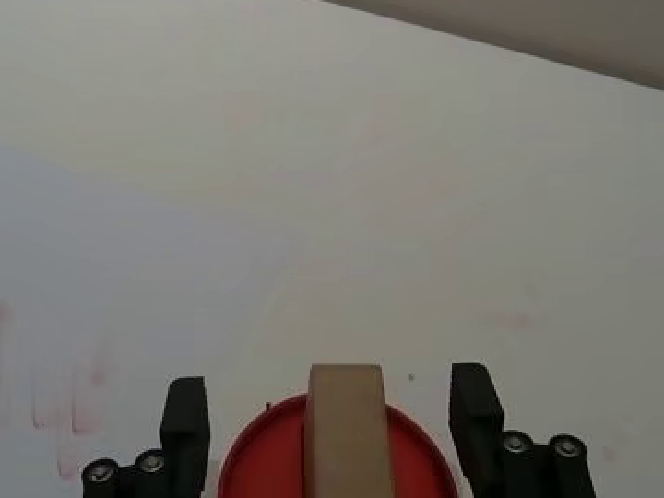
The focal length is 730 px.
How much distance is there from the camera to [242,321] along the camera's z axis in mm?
246

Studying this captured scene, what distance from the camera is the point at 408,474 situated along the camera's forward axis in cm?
18.7

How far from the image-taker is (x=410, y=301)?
26.3cm

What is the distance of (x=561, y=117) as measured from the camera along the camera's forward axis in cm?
35.5

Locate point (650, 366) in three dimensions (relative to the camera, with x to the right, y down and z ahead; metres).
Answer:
(0.112, 0.041, 0.259)

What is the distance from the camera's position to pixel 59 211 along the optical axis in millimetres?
267

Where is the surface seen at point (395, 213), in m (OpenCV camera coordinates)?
(0.025, -0.015, 0.293)

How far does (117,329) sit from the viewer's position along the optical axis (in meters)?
0.24

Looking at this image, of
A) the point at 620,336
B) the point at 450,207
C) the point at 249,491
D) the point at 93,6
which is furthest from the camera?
the point at 93,6

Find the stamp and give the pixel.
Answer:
[347,452]

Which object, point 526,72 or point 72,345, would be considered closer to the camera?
point 72,345

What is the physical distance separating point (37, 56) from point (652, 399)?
0.29m

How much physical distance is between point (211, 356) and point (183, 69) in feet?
0.53

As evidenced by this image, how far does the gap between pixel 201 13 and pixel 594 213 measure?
0.22 m

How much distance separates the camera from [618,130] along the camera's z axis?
13.98 inches

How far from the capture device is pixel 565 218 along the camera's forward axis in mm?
306

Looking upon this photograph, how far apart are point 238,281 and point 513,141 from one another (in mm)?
154

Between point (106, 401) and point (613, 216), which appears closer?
point (106, 401)
